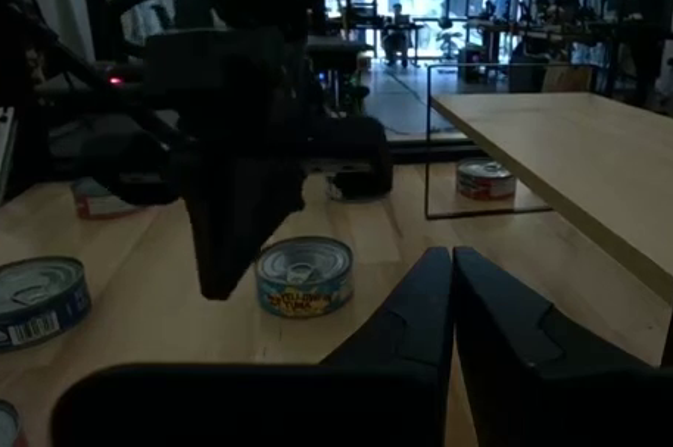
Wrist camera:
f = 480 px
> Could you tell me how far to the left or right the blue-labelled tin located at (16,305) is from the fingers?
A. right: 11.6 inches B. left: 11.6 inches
B
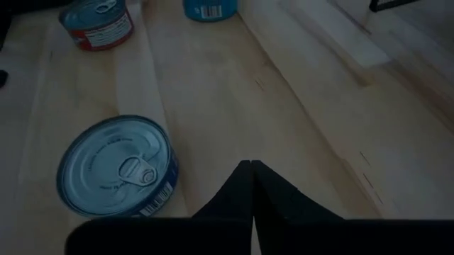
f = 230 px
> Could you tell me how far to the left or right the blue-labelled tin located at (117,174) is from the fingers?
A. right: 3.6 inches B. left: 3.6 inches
B
